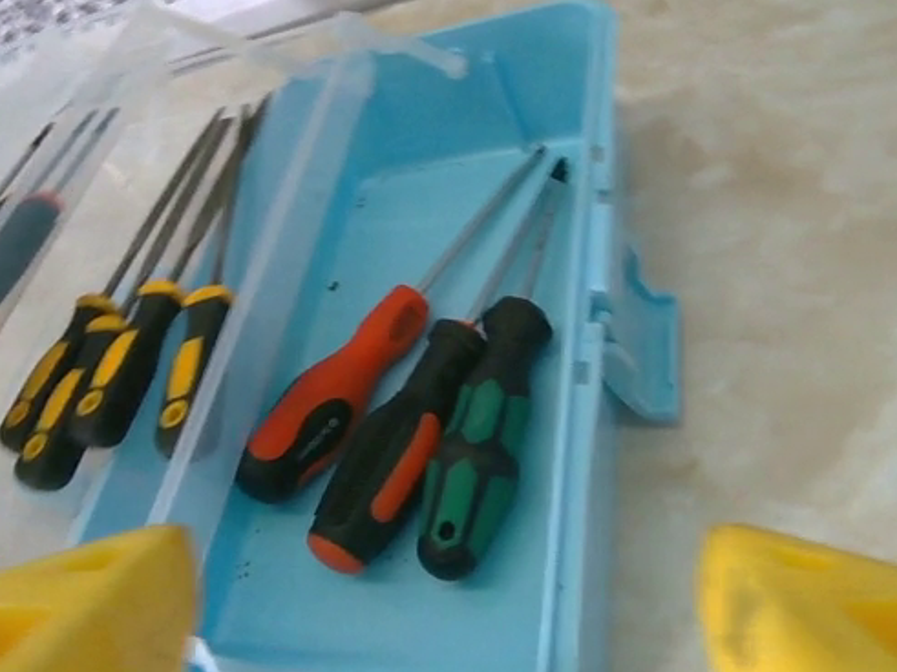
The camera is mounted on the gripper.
how far do the fingers have to go forward to get to the screwdriver near (300, 437)

148 millimeters

Compute the lateral displacement of the screwdriver near (300, 437) from the center of the fingertips.

Left: 53 millimeters

